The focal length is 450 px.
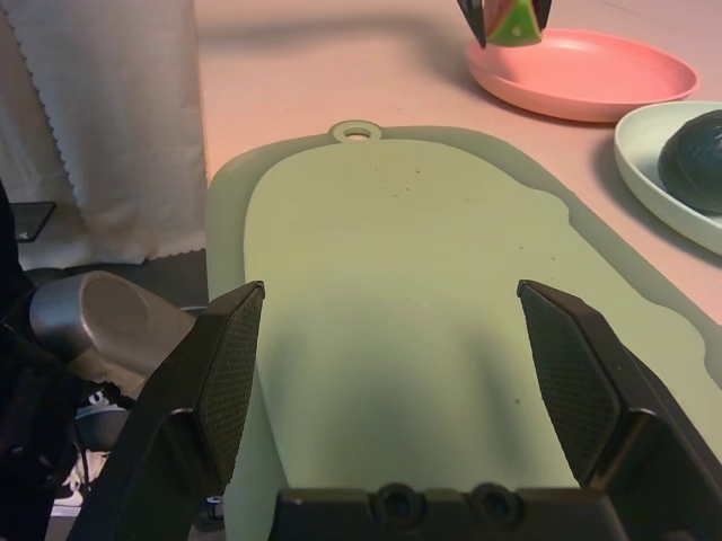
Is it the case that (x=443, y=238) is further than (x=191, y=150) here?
No

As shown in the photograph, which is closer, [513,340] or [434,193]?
[513,340]

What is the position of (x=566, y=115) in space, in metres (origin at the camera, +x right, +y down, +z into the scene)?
(0.150, -0.110, 0.313)

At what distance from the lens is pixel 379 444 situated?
14.8 centimetres

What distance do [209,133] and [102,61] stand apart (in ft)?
2.484

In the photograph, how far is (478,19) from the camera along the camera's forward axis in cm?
33.6

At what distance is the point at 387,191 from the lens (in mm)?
247

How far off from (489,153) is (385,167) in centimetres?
7.0

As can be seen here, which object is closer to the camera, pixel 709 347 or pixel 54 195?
pixel 709 347

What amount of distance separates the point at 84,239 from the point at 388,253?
108.5cm

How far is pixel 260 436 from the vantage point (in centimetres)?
14.9

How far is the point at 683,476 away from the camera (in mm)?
71

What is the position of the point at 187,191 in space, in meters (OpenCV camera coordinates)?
(-0.405, -0.192, 1.073)

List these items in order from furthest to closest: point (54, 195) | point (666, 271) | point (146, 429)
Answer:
point (54, 195) > point (666, 271) > point (146, 429)

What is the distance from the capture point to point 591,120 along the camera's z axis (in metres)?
0.311

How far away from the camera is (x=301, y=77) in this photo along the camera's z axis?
1.207 ft

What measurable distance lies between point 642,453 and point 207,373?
3.19 inches

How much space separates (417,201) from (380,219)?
27 millimetres

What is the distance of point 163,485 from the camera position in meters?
0.074

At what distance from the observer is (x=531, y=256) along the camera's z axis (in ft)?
0.712

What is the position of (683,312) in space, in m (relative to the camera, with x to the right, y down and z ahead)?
(0.146, 0.019, 0.195)

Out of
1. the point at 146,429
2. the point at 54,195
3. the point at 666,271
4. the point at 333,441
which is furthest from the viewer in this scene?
the point at 54,195

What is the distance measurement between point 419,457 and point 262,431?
53 millimetres
